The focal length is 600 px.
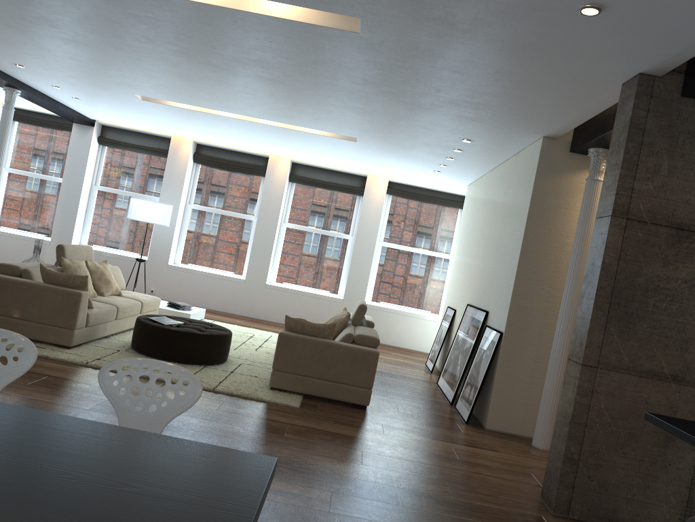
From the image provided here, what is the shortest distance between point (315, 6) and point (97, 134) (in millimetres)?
8607

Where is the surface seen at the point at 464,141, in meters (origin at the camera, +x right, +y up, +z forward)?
(1.34, 1.37, 6.91)

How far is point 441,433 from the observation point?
554 cm

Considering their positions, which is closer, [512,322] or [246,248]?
[512,322]

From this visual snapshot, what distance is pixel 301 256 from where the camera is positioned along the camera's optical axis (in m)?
11.4

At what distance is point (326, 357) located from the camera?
19.1 ft

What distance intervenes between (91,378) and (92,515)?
4070 millimetres

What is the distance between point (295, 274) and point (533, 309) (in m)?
6.08

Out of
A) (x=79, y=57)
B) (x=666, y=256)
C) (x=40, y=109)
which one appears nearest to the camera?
(x=666, y=256)

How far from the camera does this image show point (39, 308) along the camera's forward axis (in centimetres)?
586

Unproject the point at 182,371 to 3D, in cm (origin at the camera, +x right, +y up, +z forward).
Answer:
(-69, -46, 251)

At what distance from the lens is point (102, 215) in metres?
11.4

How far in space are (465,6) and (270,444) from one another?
10.4 feet

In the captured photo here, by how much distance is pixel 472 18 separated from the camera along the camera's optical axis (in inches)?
145

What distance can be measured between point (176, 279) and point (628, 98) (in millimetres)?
8756

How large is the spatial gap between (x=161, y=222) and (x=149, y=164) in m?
2.01

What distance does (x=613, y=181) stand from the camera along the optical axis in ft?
13.4

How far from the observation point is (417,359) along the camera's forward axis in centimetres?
994

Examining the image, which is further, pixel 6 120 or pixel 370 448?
pixel 6 120

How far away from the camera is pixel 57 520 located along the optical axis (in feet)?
4.29

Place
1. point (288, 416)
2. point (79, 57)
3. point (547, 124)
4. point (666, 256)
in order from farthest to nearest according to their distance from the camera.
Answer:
point (79, 57)
point (547, 124)
point (288, 416)
point (666, 256)

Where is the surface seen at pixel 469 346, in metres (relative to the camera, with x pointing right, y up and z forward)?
(1.43, -1.01, 7.06)

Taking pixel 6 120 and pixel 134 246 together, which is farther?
pixel 134 246
